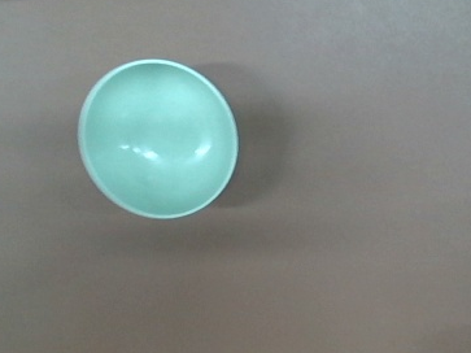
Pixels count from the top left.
- After the wrist spins the camera 180 degrees about its viewing axis, where does the green bowl at (x=158, y=133) appear, left or right?
- right
- Turn this picture through a half turn: is the green bowl at (x=158, y=133) then on the left or right of it?
- right
